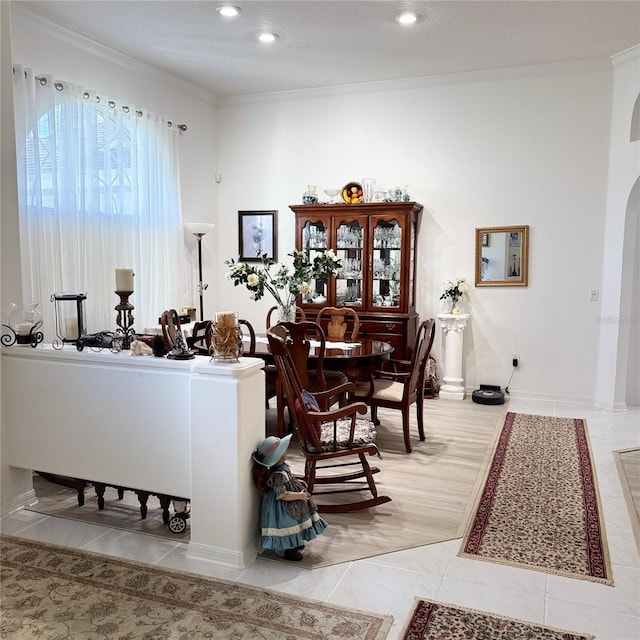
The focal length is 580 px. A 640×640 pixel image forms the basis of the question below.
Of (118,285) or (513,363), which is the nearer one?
(118,285)

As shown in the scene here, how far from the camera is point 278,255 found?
6.52 meters

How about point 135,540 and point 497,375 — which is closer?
point 135,540

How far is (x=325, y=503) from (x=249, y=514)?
2.40 feet

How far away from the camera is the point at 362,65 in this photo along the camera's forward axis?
5344 millimetres

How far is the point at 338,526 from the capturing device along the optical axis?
2992 mm

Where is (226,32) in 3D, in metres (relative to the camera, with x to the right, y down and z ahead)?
(-0.74, -2.27, 4.55)

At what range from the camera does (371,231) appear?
5.71 meters

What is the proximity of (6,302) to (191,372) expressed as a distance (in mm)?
1251

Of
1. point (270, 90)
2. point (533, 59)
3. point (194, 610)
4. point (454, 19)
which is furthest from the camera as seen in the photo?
point (270, 90)

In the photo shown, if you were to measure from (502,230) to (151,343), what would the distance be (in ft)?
12.7

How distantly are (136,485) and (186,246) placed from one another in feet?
11.9

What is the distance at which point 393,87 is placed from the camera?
5.89 meters

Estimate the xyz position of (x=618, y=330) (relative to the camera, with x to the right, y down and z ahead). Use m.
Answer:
(2.71, 0.10, 5.25)

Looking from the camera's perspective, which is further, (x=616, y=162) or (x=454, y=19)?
(x=616, y=162)

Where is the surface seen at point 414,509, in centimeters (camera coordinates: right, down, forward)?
(52, 105, 320)

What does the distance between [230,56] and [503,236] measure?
3049 millimetres

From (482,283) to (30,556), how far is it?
4508mm

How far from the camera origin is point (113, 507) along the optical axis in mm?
3203

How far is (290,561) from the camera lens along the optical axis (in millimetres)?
2615

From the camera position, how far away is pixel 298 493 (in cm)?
260

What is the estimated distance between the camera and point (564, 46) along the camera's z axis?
4832 mm

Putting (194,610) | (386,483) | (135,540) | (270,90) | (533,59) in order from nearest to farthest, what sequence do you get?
1. (194,610)
2. (135,540)
3. (386,483)
4. (533,59)
5. (270,90)
